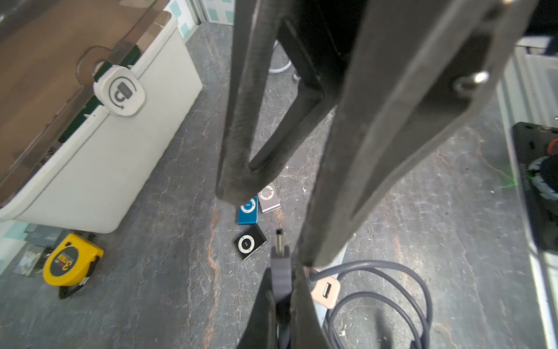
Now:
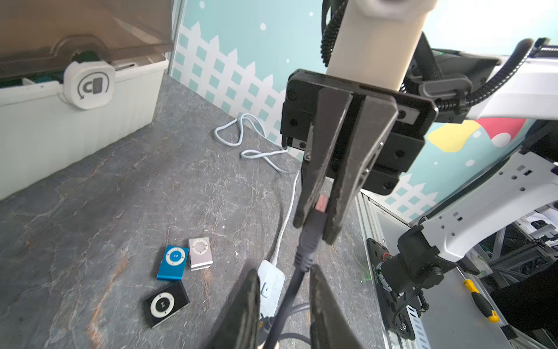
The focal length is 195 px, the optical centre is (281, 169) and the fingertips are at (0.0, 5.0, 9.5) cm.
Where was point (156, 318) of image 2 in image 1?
[244, 253]
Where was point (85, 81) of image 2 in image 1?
[112, 93]
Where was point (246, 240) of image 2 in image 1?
[312, 174]
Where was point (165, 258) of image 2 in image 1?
[240, 208]
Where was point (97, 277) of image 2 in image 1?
[203, 227]
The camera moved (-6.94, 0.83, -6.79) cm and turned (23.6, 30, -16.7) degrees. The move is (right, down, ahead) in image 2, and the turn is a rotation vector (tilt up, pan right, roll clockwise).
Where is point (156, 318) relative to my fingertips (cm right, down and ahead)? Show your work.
Match in image 1: (244, 253)
Lens distortion: small
Without the rotation = (244, 253) rotated by (-23.6, -30, 16.7) degrees = (-9, 401)
Disparity in x = -9 − 156 = -165 px
Pixels from centre = -9 − 281 = -290 px
Depth = (focal length × move right − pixels from centre × move ahead) / disparity = (195 × (-6.94) − (-290) × (-6.79)) / (-165) = (-1353.3 − 1969.1) / (-165) = -3322.4 / (-165) = 20.1 cm
Right of the camera ≈ -13.0 cm
Down from the camera ≈ 14.4 cm
Offset = (right, down, depth) − fingertips = (-13.0, 14.4, 20.1) − (0.0, 5.0, 9.5) = (-13.0, 9.4, 10.6) cm
Would the fingertips close on that exact spot? no
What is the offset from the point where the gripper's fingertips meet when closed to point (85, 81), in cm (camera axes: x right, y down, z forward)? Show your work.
Match in image 1: (112, 93)
Lens distortion: small
Without the rotation = (112, 93) rotated by (-23.6, -30, 16.7) degrees = (-107, 52)
Disparity in x = -107 − 85 = -192 px
Pixels from centre = -107 − 281 = -388 px
Depth = (focal length × move right − pixels from centre × move ahead) / disparity = (195 × (-6.94) − (-388) × (-6.79)) / (-192) = (-1353.3 − 2634.52) / (-192) = -3987.82 / (-192) = 20.8 cm
Right of the camera ≈ -21.0 cm
Down from the camera ≈ -8.7 cm
Offset = (right, down, depth) − fingertips = (-21.0, -8.7, 20.8) − (0.0, 5.0, 9.5) = (-21.0, -13.7, 11.3) cm
Would the fingertips close on that exact spot? no
